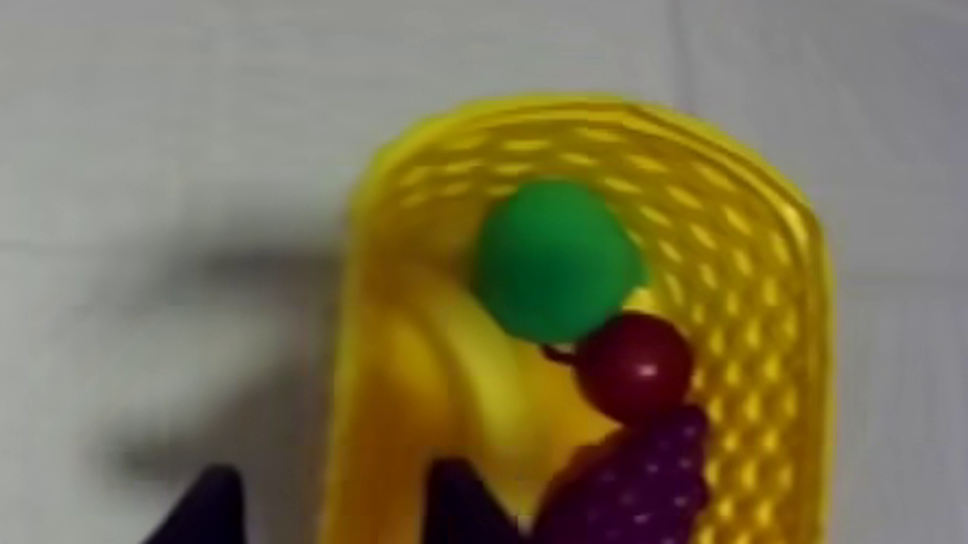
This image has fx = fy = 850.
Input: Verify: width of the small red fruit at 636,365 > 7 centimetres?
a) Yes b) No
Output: b
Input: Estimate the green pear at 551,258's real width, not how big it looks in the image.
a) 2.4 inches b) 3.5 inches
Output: a
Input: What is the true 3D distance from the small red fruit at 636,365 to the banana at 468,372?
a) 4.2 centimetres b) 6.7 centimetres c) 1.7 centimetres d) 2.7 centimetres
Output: b
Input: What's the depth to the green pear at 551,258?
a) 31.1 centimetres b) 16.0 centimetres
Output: a
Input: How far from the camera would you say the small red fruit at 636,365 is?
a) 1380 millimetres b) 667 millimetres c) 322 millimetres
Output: c
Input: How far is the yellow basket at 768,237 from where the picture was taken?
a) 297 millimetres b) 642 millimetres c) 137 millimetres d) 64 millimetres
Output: a
